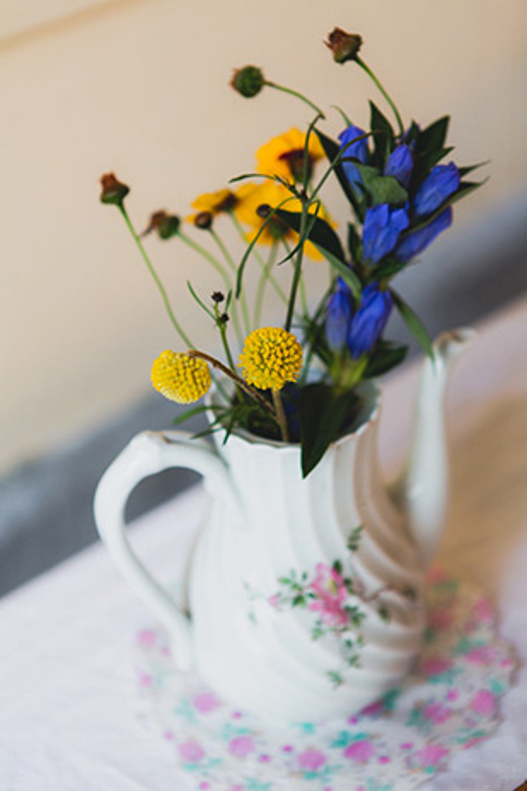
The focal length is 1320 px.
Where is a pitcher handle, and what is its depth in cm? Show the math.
Location: (113, 515)
Edge pixels: (156, 432), (178, 667)
Span in pixels = √((178 − 156)² + (667 − 432)²) = 236 px
Physical span ≈ 10.9 cm
Distance = focal length × physical span / span in pixels = 1320 × 10.9 / 236 = 61.0 cm
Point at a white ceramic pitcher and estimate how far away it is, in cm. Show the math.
Location: (297, 558)
Edge pixels: (174, 650), (471, 333)
Span in pixels = √((471 − 174)² + (650 − 333)²) = 434 px
Physical span ≈ 20.9 cm
Distance = focal length × physical span / span in pixels = 1320 × 20.9 / 434 = 63.6 cm
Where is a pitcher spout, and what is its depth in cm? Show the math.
Location: (430, 447)
Edge pixels: (423, 565), (444, 333)
Span in pixels = √((444 − 423)² + (565 − 333)²) = 233 px
Physical span ≈ 11.9 cm
Distance = focal length × physical span / span in pixels = 1320 × 11.9 / 233 = 67.4 cm
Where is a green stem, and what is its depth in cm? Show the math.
Location: (156, 278)
Edge pixels: (121, 205), (188, 345)
Span in pixels = √((188 − 121)² + (345 − 205)²) = 155 px
Physical span ≈ 7.0 cm
Distance = focal length × physical span / span in pixels = 1320 × 7.0 / 155 = 59.6 cm
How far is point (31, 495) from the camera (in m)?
0.908
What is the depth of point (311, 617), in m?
0.625
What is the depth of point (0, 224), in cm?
79.6
